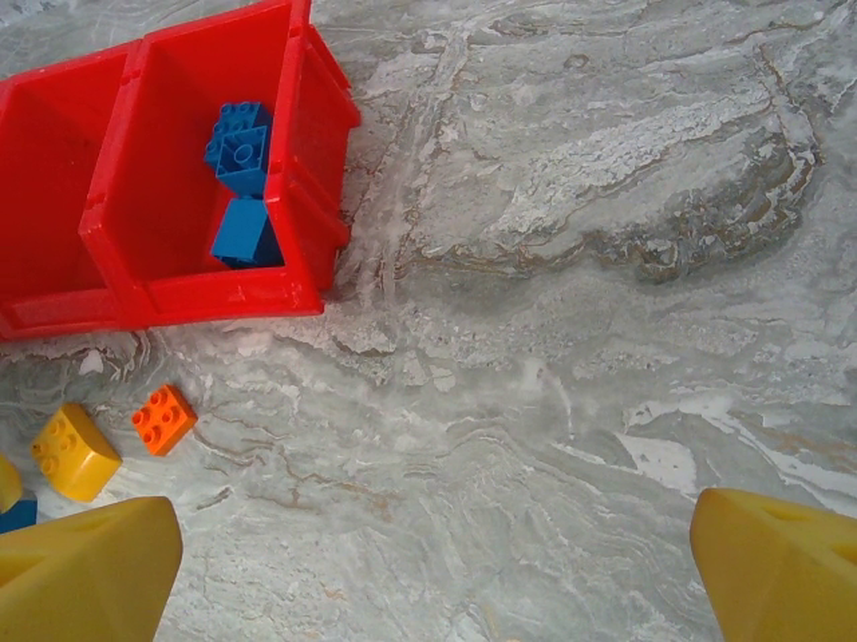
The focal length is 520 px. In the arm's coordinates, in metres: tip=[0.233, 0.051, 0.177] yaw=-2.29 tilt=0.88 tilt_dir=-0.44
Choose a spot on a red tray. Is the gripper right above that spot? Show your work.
Red tray: at (143, 203)
Spot straight below the gripper: (550, 527)
Error right in the picture ≈ -0.210 m
Error up in the picture ≈ 0.182 m
Picture right, in the arm's axes = (cos(yaw), sin(yaw)) = (cos(-2.29), sin(-2.29)) = (-0.659, -0.752)
Picture up, in the arm's axes = (-sin(yaw), cos(yaw)) = (0.752, -0.659)
Move = error right × picture right + error up × picture up = -0.210 × (-0.659, -0.752) + 0.182 × (0.752, -0.659) = (0.275, 0.038) m
Target = tip + move = (0.233, 0.051) + (0.275, 0.038) = (0.508, 0.089) m
Length of the move = √(0.275² + 0.038²) = 0.278 m
Lined up (within 0.02 m)? 0.278 ≥ 0.02, so no
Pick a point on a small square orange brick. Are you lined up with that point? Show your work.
Small square orange brick: at (162, 421)
Spot straight below the gripper: (550, 527)
Error right in the picture ≈ -0.217 m
Error up in the picture ≈ 0.063 m
Picture right, in the arm's axes = (cos(yaw), sin(yaw)) = (cos(-2.29), sin(-2.29)) = (-0.659, -0.752)
Picture up, in the arm's axes = (-sin(yaw), cos(yaw)) = (0.752, -0.659)
Move = error right × picture right + error up × picture up = -0.217 × (-0.659, -0.752) + 0.063 × (0.752, -0.659) = (0.190, 0.122) m
Target = tip + move = (0.233, 0.051) + (0.190, 0.122) = (0.423, 0.173) m
Length of the move = √(0.190² + 0.122²) = 0.226 m
Lined up (within 0.02 m)? 0.226 ≥ 0.02, so no
